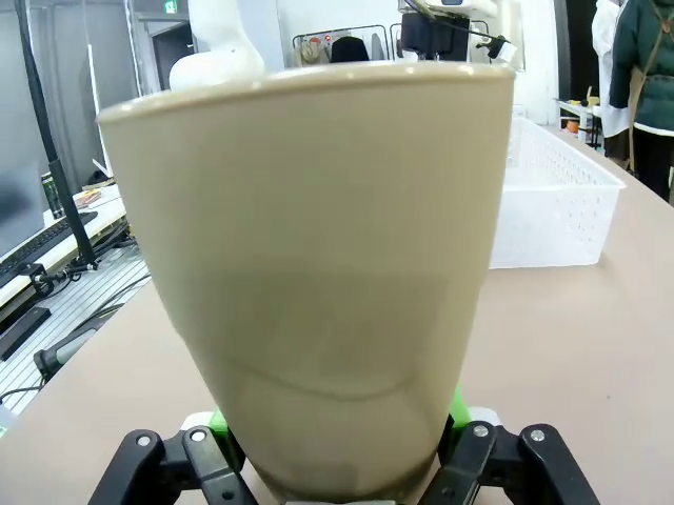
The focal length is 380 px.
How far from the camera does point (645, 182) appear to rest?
4.472 ft

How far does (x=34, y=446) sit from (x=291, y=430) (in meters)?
0.22

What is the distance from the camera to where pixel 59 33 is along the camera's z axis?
1.98 m

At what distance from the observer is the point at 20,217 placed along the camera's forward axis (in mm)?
831

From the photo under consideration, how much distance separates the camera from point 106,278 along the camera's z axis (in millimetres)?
699

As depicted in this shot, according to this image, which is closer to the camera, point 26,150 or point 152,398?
point 152,398

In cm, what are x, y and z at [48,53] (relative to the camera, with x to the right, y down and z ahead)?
(-221.6, -163.3, 195.8)

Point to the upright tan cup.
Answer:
[316,263]

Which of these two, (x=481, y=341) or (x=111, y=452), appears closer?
(x=111, y=452)

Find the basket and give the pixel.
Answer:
[548,188]

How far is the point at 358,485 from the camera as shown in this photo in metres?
0.10

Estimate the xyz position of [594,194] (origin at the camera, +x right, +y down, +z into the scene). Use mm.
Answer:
(185, -53, 231)

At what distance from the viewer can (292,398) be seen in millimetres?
76

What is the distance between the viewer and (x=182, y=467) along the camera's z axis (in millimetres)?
89

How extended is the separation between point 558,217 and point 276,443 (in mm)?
253

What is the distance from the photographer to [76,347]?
431 millimetres

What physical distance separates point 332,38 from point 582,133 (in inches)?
98.47

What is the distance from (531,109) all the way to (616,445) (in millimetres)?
4000

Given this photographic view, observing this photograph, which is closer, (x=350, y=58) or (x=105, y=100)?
(x=105, y=100)
